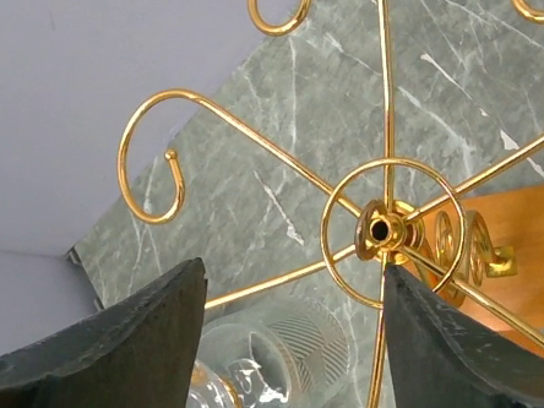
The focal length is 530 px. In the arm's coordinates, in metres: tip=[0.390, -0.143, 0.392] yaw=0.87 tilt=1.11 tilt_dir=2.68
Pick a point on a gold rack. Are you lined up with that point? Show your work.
Gold rack: pixel (389, 228)
Spot straight below the gripper: (483, 291)
Gap right in the picture ≈ 0.014 m, ignoring height (the point only appears left of the landing spot because of the viewpoint)
Gap up in the picture ≈ 0.018 m
Picture right, in the arm's axes = (cos(yaw), sin(yaw)) = (cos(0.87), sin(0.87)) = (0.645, 0.764)
Picture up, in the arm's axes = (-sin(yaw), cos(yaw)) = (-0.764, 0.645)
Move = gap right × picture right + gap up × picture up = 0.014 × (0.645, 0.764) + 0.018 × (-0.764, 0.645) = (-0.005, 0.022) m
Goal = tip + move = (0.390, -0.143) + (-0.005, 0.022) = (0.385, -0.121) m
Distance to move = √((-0.005)² + 0.022²) = 0.023 m
Lined up (within 0.02 m)? 0.023 ≥ 0.02, so no
